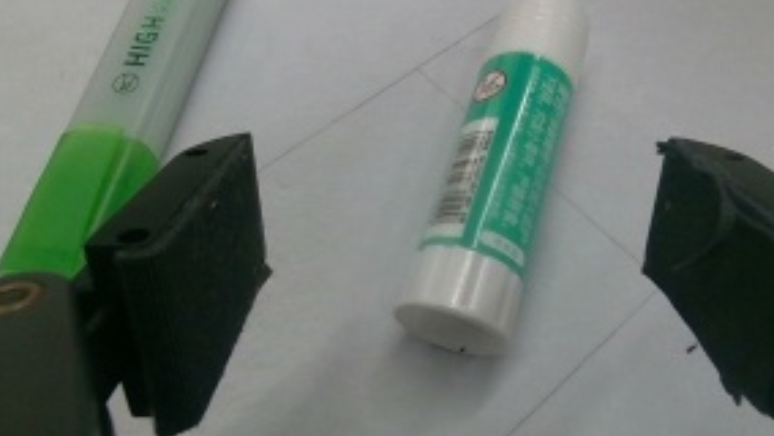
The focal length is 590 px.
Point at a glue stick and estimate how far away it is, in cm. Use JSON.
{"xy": [459, 303], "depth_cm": 11.6}
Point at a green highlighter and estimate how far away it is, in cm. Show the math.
Position in the image: (113, 143)
Edges: (85, 94), (167, 136)
Span in pixels = √((167 - 85)² + (136 - 94)²) = 92 px
Actual span ≈ 2.3 cm
Distance = focal length · actual span / span in pixels = 590 · 2.3 / 92 = 14.8 cm
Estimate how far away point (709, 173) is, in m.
0.088
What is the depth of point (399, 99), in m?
0.171
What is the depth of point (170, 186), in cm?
8.7
